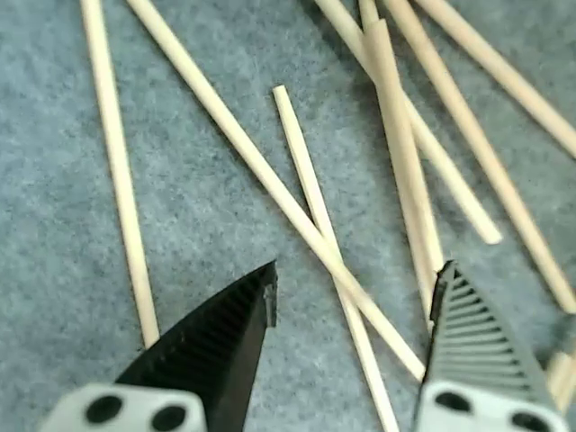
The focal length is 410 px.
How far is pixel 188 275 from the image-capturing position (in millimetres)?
148

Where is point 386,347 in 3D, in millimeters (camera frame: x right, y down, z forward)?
(38, 51, 159)

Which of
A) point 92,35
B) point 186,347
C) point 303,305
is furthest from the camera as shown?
point 303,305

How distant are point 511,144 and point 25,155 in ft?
0.54

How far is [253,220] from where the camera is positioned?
0.472ft

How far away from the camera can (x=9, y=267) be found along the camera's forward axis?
14.5 centimetres

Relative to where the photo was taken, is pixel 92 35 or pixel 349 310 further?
pixel 349 310

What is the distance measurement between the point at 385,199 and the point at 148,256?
87mm

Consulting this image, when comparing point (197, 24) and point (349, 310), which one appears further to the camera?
point (349, 310)

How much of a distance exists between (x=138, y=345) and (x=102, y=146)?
0.246ft

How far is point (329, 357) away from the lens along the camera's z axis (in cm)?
15.9

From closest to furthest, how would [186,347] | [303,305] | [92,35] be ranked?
[186,347] < [92,35] < [303,305]

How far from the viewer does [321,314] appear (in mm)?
154

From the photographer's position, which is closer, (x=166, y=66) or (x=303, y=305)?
(x=166, y=66)

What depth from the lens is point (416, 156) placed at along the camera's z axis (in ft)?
0.45

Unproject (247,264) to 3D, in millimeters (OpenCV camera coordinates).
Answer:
(-15, 18, 148)

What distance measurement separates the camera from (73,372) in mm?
156

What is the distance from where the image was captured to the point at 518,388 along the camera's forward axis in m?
0.08

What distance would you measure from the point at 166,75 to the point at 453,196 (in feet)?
0.35

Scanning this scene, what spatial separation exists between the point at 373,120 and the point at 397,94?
1.1 cm

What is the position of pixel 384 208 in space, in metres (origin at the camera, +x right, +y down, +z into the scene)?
(0.034, -0.003, 0.145)

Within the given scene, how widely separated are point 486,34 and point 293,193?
81mm

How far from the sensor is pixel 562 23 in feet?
0.43
